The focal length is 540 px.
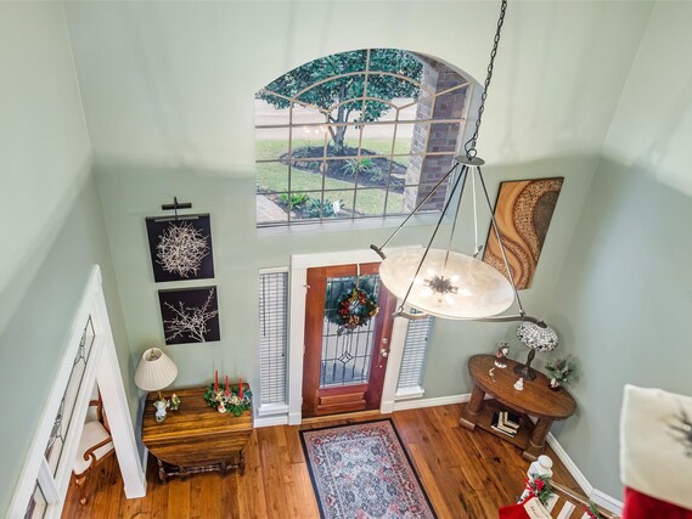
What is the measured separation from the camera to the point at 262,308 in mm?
4074

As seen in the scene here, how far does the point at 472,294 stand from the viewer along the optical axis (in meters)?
2.27

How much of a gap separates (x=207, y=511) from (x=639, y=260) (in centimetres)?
352

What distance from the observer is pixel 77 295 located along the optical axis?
266 centimetres

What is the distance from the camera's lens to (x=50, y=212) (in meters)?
2.28

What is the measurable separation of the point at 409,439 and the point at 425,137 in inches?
103

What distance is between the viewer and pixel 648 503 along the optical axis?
1.07 m

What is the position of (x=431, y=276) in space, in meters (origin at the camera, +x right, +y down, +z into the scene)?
(0.37, 0.07, 2.36)

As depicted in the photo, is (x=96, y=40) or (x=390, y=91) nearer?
(x=96, y=40)

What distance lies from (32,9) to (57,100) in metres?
0.42

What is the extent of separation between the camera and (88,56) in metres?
2.81

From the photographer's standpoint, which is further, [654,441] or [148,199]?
[148,199]

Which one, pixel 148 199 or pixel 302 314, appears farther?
pixel 302 314

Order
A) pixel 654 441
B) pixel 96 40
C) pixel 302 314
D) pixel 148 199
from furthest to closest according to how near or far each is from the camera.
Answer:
1. pixel 302 314
2. pixel 148 199
3. pixel 96 40
4. pixel 654 441

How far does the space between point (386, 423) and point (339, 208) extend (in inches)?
83.8

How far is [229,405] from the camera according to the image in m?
4.04

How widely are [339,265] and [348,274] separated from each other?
108 millimetres

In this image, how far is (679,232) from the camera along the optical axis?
3287 mm

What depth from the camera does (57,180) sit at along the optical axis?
2.41 metres

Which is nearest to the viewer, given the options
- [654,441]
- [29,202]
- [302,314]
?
[654,441]

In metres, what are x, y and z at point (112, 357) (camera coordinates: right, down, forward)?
(-1.43, 0.60, 3.32)

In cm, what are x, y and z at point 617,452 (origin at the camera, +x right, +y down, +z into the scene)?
(197, 140, 392)

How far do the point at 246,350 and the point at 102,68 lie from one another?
2224mm
